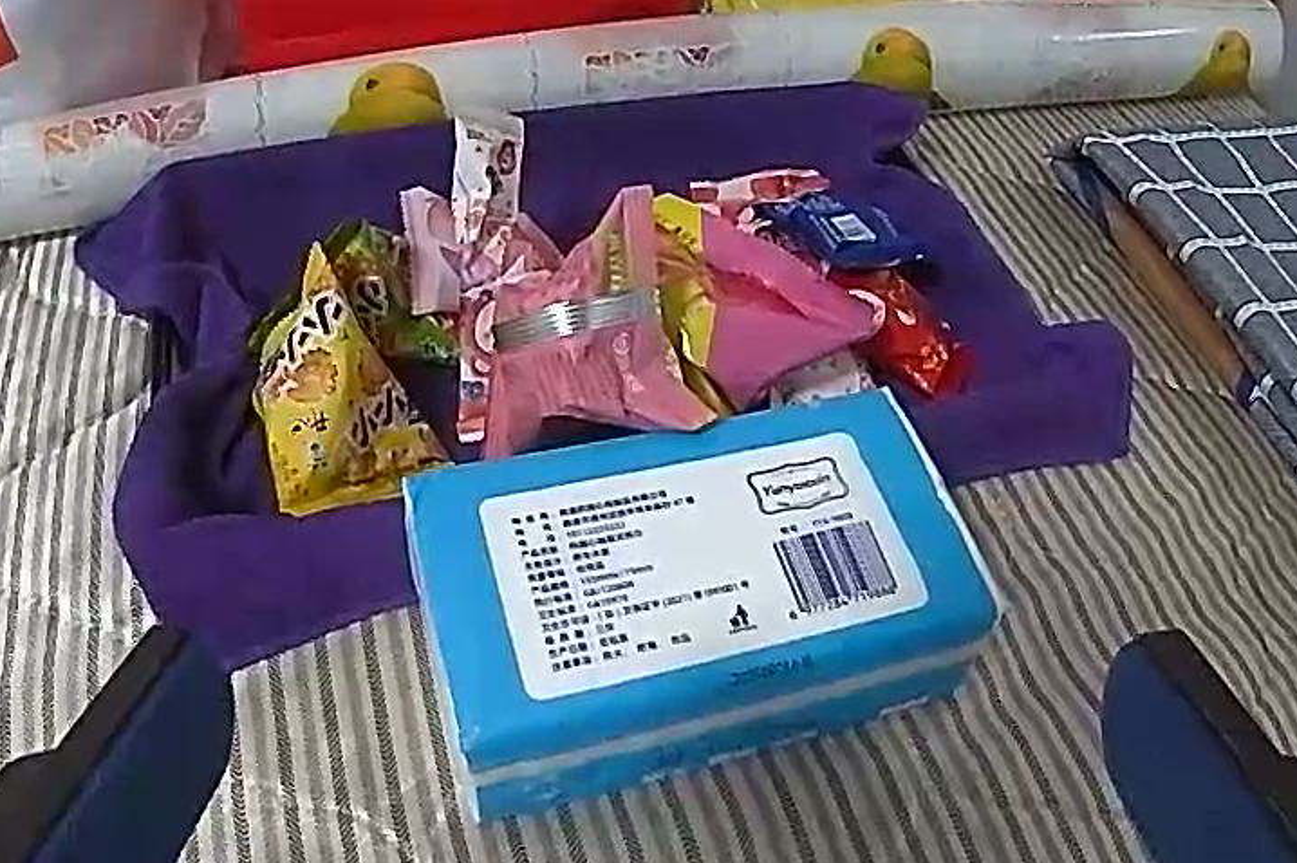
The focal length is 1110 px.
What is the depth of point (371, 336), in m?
0.389
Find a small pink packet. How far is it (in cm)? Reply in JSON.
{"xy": [580, 342], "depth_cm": 32.6}
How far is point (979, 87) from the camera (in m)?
0.565
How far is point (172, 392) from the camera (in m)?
0.354
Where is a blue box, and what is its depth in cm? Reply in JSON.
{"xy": [631, 603], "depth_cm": 28.8}
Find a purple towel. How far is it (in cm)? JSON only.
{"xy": [199, 253], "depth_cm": 43.4}
